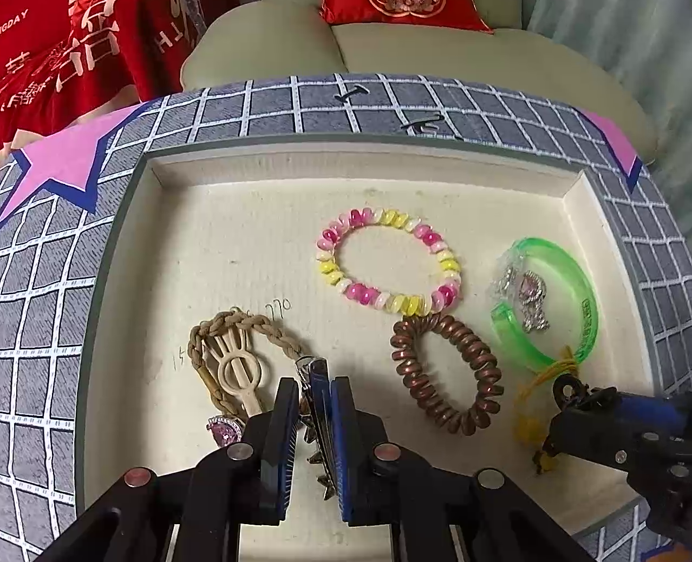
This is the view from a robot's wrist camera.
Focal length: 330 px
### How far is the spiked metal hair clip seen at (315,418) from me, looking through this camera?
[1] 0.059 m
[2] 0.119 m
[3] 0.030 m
[2] 0.119 m

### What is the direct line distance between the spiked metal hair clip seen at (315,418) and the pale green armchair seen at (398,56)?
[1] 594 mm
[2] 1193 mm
[1] 594 mm

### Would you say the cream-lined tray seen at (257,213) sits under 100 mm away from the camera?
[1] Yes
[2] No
[2] No

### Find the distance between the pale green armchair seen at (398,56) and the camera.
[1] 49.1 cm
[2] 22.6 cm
[1] 49.1 cm

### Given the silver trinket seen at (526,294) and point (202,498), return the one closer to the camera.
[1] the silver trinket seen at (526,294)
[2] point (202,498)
[2] point (202,498)

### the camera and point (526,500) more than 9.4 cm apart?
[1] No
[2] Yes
[1] No

